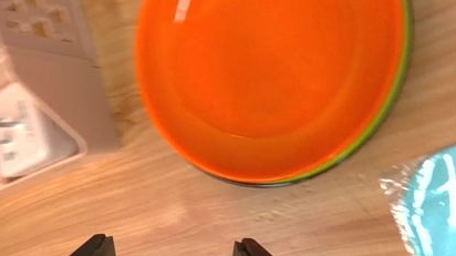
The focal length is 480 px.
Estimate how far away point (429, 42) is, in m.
0.246
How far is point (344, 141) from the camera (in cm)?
24.4
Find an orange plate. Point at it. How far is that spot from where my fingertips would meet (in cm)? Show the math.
Where the fingertips would meet: at (170, 243), depth ≈ 14.9 cm
Orange plate: at (271, 39), depth ≈ 26.8 cm
Ahead = object depth - fingertip depth = 26.8 - 14.9 = 11.9 cm
Right of the fingertips ≈ 5.7 cm
Down from the fingertips ≈ -10.0 cm
Straight-line distance = √(ahead² + right² + down²) = √(11.9² + 5.7² + (-10.0)²) = 16.6 cm
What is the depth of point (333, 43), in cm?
25.1
